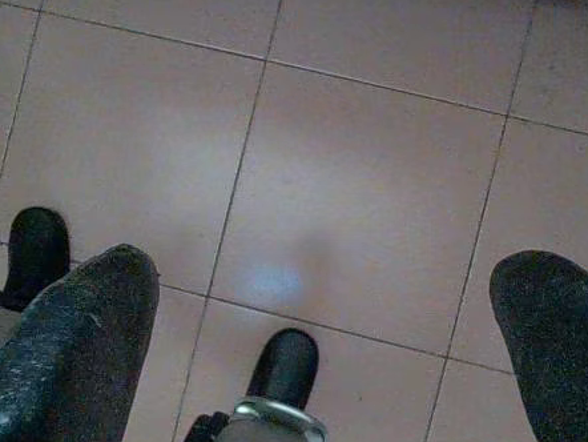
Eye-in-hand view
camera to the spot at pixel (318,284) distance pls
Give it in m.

0.651 meters

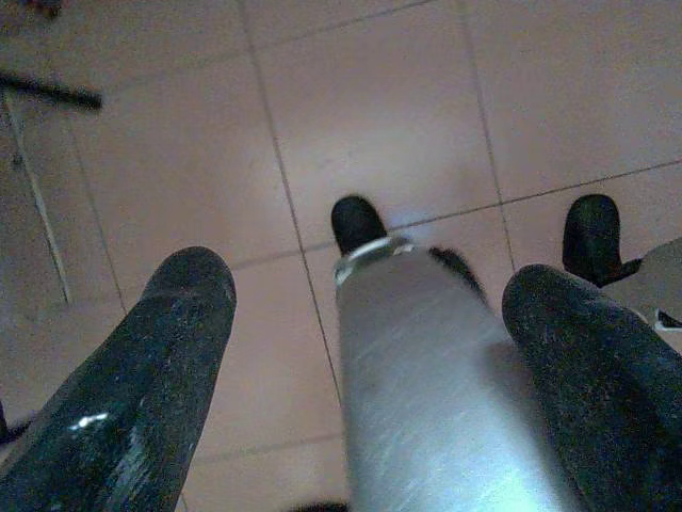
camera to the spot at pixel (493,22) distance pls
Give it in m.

0.571 meters

